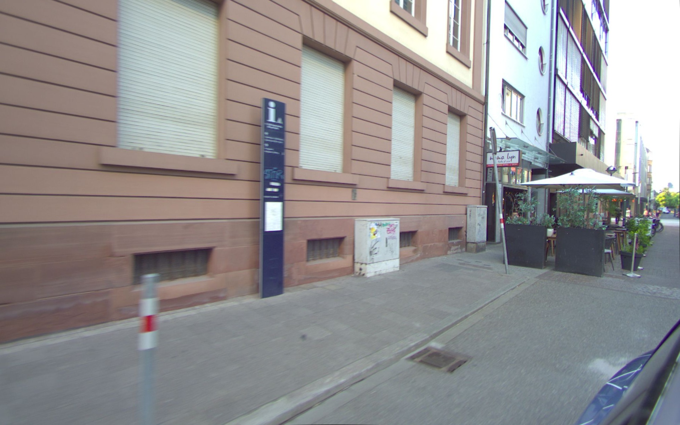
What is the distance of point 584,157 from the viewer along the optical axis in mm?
18279

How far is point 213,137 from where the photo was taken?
16.6 feet

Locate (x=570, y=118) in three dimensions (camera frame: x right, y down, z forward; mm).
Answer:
(13736, -5089, 20551)

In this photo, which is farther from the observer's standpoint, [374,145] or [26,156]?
[374,145]

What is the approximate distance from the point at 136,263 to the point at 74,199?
1.01 meters

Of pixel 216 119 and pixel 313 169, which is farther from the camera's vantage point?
pixel 313 169

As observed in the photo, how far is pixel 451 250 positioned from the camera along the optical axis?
10071 millimetres

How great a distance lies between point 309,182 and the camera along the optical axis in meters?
6.10

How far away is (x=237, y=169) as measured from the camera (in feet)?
16.4

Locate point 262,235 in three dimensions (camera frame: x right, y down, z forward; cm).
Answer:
(-107, 38, 514)

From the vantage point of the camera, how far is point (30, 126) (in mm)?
3420

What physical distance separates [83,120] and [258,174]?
2.24 meters

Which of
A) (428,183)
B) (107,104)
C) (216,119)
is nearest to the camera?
(107,104)

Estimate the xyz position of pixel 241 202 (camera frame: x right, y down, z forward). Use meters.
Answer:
(-1.37, -0.08, 5.13)

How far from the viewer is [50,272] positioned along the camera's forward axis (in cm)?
350

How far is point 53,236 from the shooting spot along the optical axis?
139 inches

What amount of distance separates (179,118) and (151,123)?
0.38m

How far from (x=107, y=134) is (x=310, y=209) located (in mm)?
3161

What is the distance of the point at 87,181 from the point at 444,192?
26.9ft

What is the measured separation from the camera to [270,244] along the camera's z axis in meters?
5.18

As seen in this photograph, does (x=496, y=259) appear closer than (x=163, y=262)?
No

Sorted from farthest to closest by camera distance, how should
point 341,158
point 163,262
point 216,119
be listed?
1. point 341,158
2. point 216,119
3. point 163,262

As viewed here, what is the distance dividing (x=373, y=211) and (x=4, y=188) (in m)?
5.71
